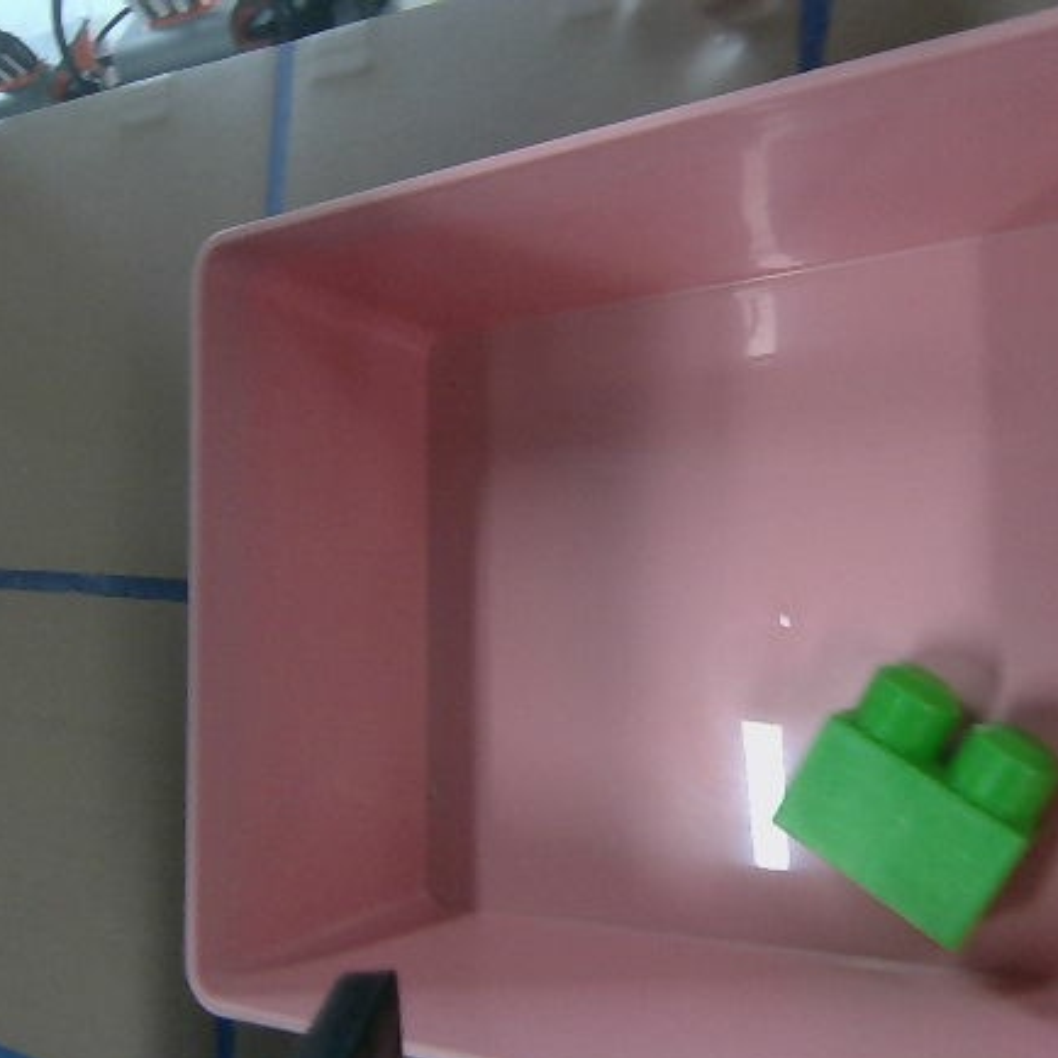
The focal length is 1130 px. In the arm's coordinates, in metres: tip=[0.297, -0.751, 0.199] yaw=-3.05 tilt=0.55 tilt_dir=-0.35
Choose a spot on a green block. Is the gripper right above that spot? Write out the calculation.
Green block: pixel (925, 830)
Where the gripper would land: (1001, 855)
Offset right in the image ≈ -0.019 m
Offset up in the image ≈ 0.007 m
Image right, in the arm's axes = (cos(yaw), sin(yaw)) = (cos(-3.05), sin(-3.05)) = (-0.996, -0.091)
Image up, in the arm's axes = (-sin(yaw), cos(yaw)) = (0.091, -0.996)
Move = offset right · image right + offset up · image up = -0.019 · (-0.996, -0.091) + 0.007 · (0.091, -0.996) = (0.020, -0.005) m
New position = tip + move = (0.297, -0.751) + (0.020, -0.005) = (0.317, -0.756) m
Distance to move = √(0.020² + (-0.005)²) = 0.021 m
Lined up (within 0.02 m)? 0.021 ≥ 0.02, so no
